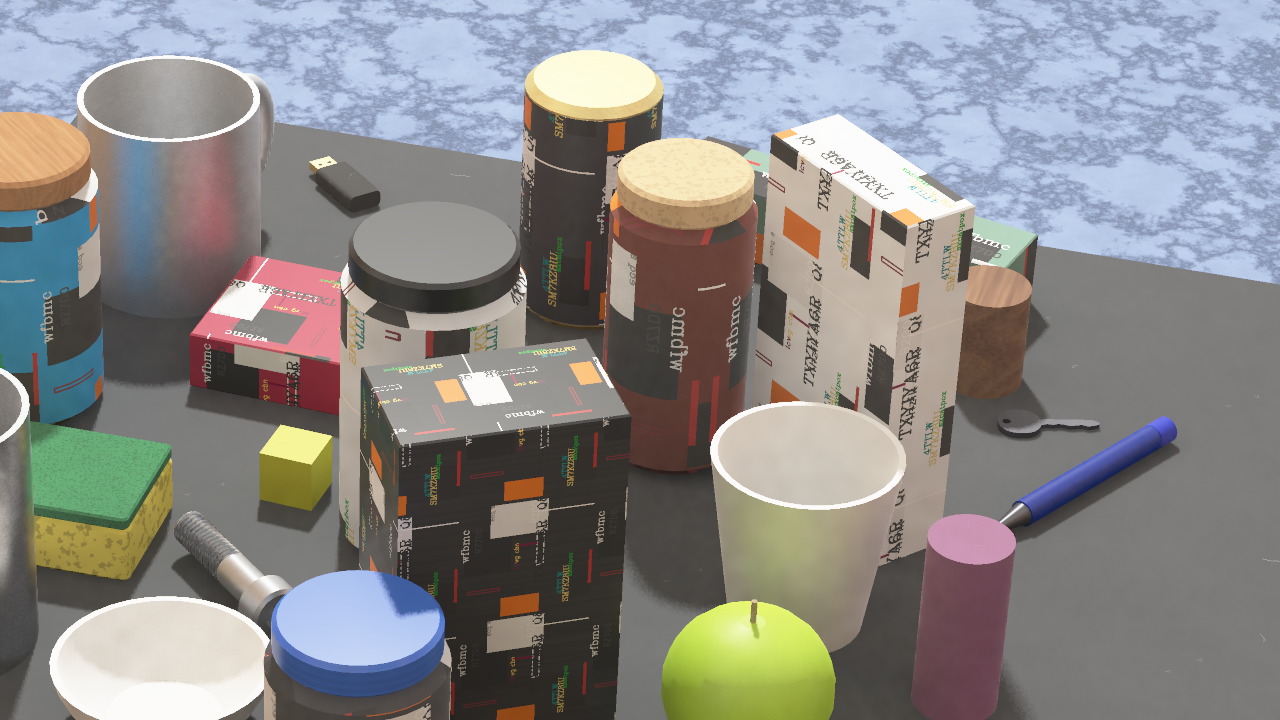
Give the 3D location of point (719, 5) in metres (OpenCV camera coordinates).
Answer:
(0.086, -0.383, 4.275)

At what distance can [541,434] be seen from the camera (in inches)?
61.05

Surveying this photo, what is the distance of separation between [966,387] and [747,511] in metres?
0.25

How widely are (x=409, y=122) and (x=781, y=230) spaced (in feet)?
7.57

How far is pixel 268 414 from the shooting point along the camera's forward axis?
1.84 metres

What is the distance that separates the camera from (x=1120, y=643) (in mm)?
1714

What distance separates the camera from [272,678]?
1518mm

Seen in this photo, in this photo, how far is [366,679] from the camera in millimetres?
1497

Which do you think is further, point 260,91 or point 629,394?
point 260,91

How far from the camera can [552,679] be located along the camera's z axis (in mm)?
1617

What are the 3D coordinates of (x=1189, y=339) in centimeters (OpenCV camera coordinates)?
(26.9, -1.0, 193.2)

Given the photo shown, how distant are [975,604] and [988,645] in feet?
0.08

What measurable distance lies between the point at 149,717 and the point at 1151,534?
18.33 inches

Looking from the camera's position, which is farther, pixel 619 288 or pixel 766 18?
pixel 766 18

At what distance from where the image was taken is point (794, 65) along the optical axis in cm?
416.5

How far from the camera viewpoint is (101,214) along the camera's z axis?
6.194 ft

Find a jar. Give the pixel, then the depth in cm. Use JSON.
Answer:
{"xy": [679, 297], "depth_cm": 175.3}

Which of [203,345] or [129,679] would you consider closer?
[129,679]

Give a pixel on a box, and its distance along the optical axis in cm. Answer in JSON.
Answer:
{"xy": [866, 300], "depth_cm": 170.0}
